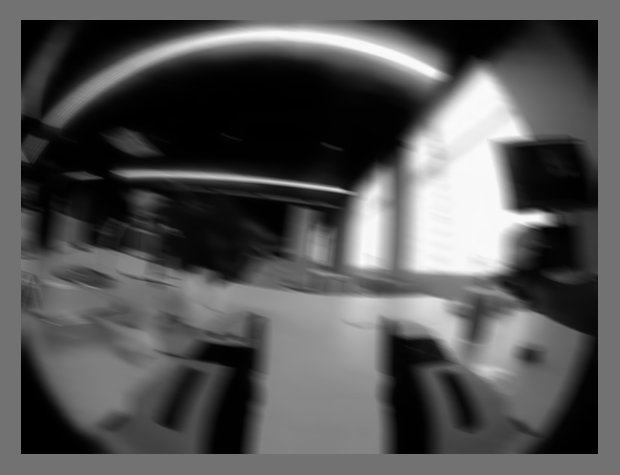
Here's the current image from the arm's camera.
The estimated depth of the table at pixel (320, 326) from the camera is 52cm.
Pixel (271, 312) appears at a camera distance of 62cm.
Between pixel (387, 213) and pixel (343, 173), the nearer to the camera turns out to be pixel (387, 213).
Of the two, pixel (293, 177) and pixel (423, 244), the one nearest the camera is pixel (423, 244).
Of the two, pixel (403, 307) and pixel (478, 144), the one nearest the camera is pixel (403, 307).
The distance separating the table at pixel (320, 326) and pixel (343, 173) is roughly 366cm.
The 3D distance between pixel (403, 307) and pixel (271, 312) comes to 60cm.
